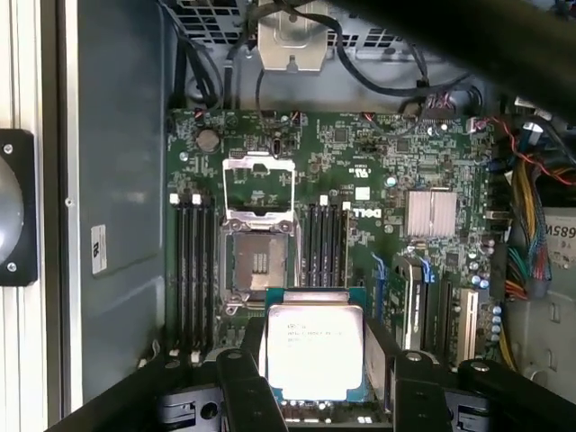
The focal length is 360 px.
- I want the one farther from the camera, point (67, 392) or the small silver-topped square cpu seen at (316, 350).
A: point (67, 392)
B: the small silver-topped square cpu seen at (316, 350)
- A
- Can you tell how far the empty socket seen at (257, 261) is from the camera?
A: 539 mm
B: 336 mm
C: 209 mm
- B
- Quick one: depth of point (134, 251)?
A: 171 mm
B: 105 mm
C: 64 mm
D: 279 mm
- D
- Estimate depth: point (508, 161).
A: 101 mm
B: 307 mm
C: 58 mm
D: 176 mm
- B
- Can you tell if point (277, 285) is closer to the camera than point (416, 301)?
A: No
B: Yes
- A
